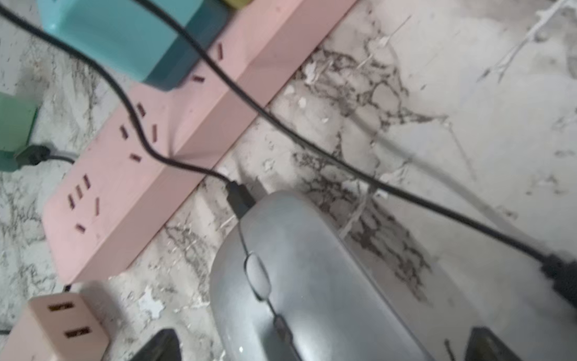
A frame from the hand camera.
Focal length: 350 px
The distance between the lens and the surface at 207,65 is 4.9 inches.
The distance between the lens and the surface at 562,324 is 3.9 inches.
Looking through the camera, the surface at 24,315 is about 7.2 inches away.
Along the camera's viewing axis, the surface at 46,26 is 4.2 inches out.
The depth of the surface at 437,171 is 4.6 inches.
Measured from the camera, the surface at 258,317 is 4.1 inches away.
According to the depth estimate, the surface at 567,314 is 3.8 inches from the camera.
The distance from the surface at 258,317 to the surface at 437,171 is 2.9 inches.
